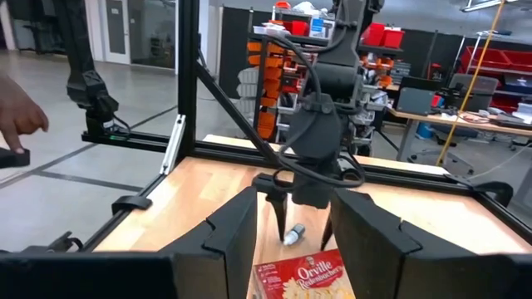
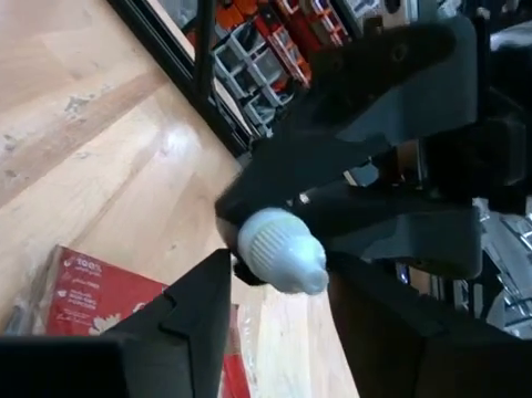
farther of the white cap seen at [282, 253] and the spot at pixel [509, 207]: spot at pixel [509, 207]
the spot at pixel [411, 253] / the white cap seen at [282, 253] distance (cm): 6
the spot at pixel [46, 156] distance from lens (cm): 23
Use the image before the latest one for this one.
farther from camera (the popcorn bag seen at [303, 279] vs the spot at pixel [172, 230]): spot at pixel [172, 230]
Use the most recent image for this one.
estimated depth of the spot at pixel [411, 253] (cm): 12
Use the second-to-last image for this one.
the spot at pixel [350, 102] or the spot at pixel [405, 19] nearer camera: spot at pixel [350, 102]
